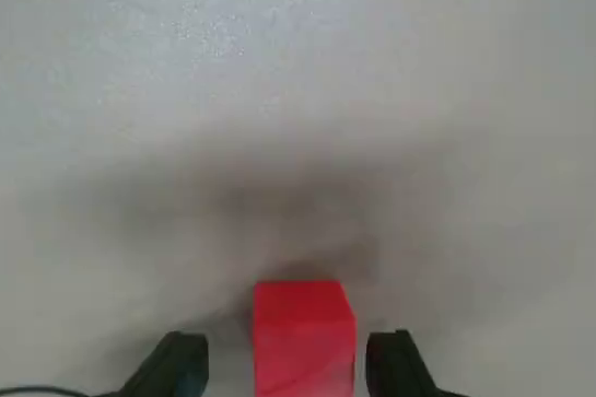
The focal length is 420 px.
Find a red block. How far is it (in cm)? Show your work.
Position in the image: (303, 318)
Endpoints: (255, 347), (354, 347)
Size in pixels = 354 - 255 = 99 px
Physical size: about 3.2 cm
Depth = focal length * physical size / size in pixels = 420 * 3.2 / 99 = 13.6 cm
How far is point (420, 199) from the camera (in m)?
0.17
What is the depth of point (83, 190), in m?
0.15
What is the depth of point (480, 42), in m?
0.16
